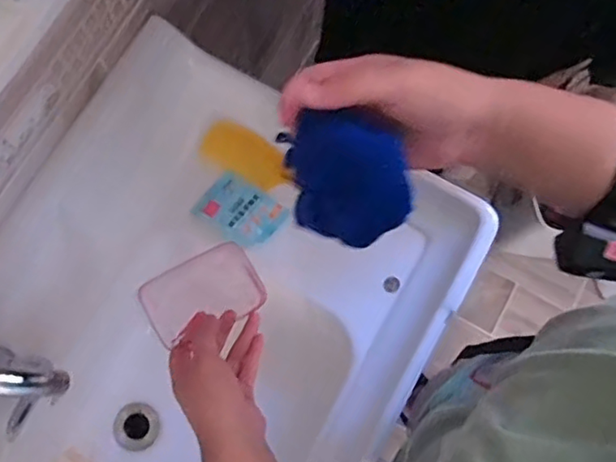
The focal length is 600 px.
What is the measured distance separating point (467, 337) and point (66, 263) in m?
1.048

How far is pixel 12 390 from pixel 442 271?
1.656 feet

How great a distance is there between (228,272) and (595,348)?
36.7 cm

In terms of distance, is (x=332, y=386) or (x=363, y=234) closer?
(x=363, y=234)

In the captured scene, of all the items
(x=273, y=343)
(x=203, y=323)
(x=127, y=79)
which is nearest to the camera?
(x=203, y=323)

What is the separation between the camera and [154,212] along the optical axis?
0.779 meters

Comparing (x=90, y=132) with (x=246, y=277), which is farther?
(x=90, y=132)

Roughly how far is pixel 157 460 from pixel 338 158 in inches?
22.12

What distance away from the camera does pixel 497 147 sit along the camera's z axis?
410mm

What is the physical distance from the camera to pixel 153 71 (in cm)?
73.4

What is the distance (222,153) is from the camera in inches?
29.37

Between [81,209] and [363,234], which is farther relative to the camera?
[81,209]

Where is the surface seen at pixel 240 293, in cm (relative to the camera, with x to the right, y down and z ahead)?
(-6.9, 6.4, 61.2)

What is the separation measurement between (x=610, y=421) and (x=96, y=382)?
65.5 cm

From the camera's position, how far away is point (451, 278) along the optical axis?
0.751m

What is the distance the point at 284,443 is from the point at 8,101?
53.6cm

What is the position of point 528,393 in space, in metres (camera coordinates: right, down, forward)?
(0.121, 0.090, 0.333)

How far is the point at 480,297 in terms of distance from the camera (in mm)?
1534

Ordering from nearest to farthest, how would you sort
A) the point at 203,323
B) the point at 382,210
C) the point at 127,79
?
the point at 382,210
the point at 203,323
the point at 127,79

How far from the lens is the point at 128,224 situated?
0.770 metres

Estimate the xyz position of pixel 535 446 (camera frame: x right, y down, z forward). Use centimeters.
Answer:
(11.5, 10.9, 30.6)

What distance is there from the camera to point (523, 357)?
0.375 metres

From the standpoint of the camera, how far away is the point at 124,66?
0.724m
